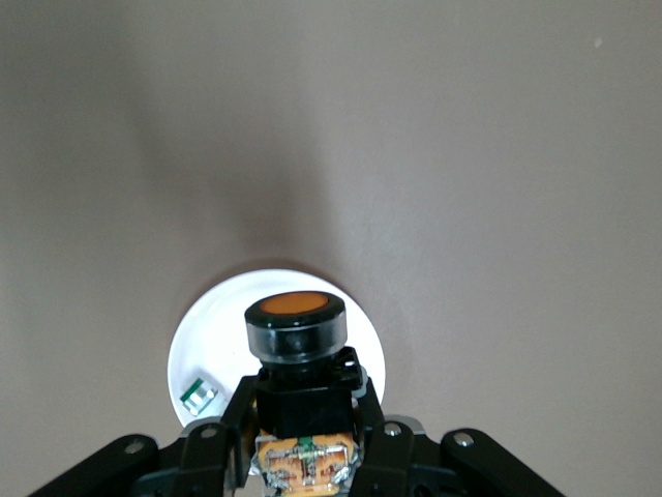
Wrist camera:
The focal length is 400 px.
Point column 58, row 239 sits 0.340 meters from the camera.
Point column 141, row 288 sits 0.346 meters from the camera.
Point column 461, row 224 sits 0.345 meters from the camera.
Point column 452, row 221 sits 0.345 meters from the camera.
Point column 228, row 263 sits 0.345 meters from the camera.
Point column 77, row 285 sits 0.345 meters from the camera.
